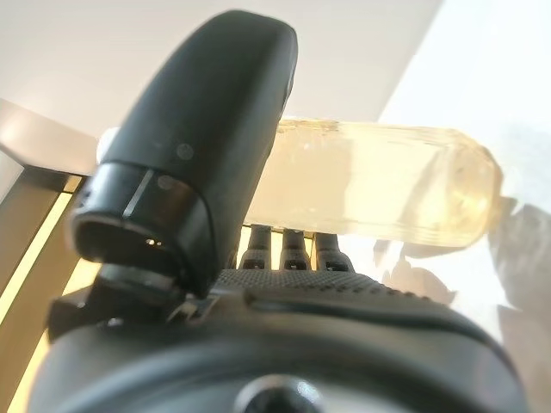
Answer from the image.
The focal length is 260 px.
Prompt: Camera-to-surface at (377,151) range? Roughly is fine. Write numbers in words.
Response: One hundred twenty-four millimetres

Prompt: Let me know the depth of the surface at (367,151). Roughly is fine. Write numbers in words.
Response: One hundred twenty-four millimetres

